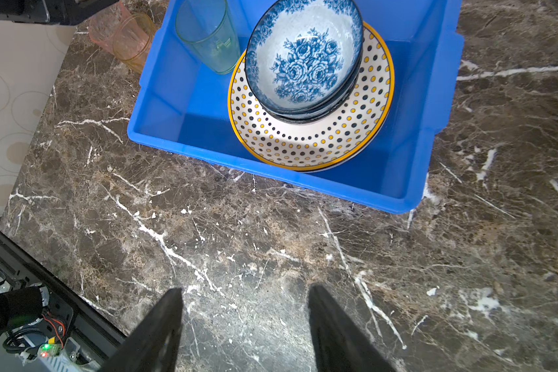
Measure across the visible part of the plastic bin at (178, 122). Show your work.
Physical size ≈ 37.4 cm
Edges: (163, 22), (451, 101)
Size in the image = √((451 − 163)² + (101 − 22)²) = 299 px
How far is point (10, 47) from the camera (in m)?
0.531
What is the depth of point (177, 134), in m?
0.399
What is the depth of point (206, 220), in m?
0.363
